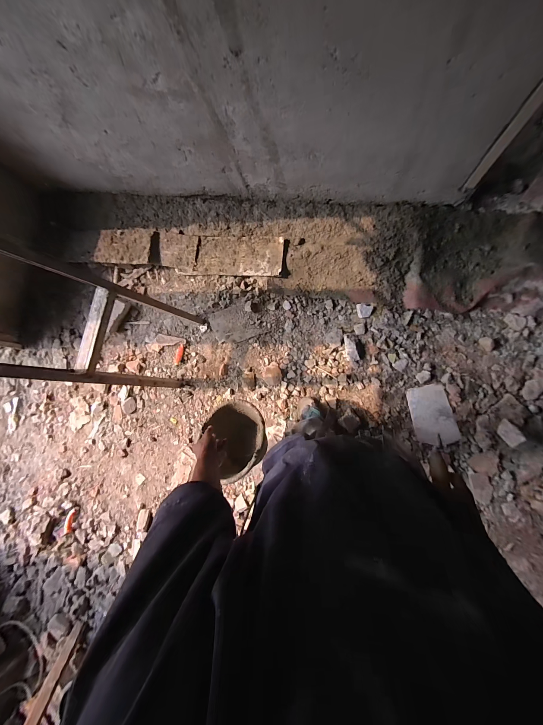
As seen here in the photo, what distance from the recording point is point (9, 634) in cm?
113.7

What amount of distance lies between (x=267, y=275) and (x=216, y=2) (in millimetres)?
848

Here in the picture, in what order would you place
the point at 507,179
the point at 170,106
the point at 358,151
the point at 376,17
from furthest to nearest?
the point at 507,179, the point at 358,151, the point at 170,106, the point at 376,17

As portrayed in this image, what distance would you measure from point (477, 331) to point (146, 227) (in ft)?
6.072

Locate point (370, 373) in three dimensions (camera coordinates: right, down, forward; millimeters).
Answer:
(512, 59, 1325)

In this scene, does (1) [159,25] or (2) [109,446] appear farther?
(2) [109,446]

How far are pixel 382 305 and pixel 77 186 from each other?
1.739 meters

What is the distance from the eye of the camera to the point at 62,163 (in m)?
1.238

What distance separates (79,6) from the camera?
705 millimetres

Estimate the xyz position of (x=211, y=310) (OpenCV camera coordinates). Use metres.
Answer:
(-0.330, -0.287, 1.404)

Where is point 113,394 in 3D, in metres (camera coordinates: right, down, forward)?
(-0.857, 0.172, 1.392)

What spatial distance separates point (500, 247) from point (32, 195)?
2.412 meters

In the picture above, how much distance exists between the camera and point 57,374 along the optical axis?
901mm

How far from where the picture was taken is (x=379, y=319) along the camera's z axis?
133.8 centimetres

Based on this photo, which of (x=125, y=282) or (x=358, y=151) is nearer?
(x=358, y=151)

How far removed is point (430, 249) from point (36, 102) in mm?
1764

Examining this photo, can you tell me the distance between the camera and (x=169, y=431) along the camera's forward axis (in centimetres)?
137.7

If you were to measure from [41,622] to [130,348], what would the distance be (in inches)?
51.03

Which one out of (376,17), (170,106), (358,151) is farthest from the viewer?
(358,151)

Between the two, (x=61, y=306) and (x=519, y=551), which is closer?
(x=519, y=551)

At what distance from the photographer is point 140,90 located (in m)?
0.909

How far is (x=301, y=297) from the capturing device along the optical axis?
1380 millimetres

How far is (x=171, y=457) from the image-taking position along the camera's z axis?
1.358 meters
